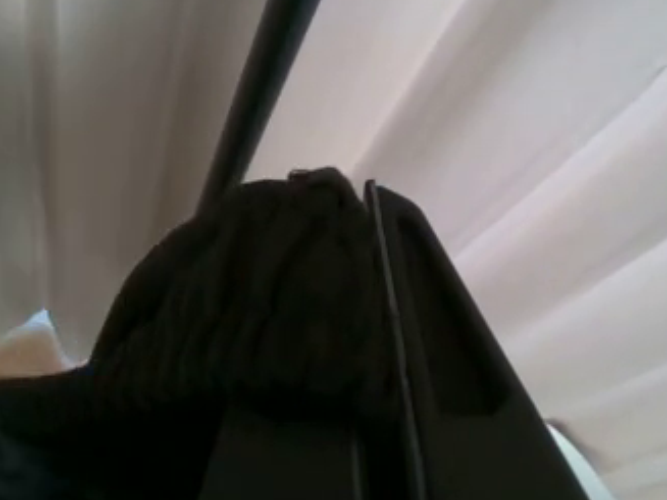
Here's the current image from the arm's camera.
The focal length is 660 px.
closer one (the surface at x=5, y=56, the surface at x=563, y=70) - the surface at x=563, y=70
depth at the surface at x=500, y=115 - 550 millimeters
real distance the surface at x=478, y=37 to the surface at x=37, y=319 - 944 millimeters
